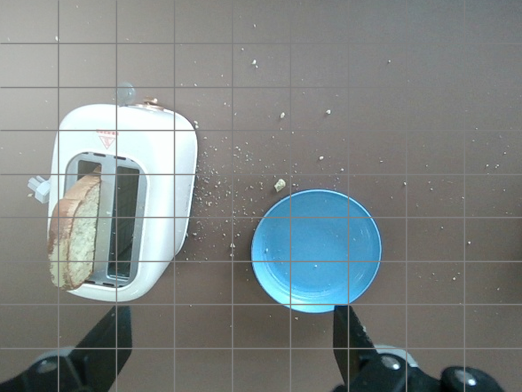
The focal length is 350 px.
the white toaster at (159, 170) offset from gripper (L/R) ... Left: 9 centimeters.
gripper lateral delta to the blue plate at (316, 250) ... Right: 11 centimeters.
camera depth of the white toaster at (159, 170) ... 36 centimeters.
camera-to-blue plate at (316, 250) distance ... 54 centimeters.
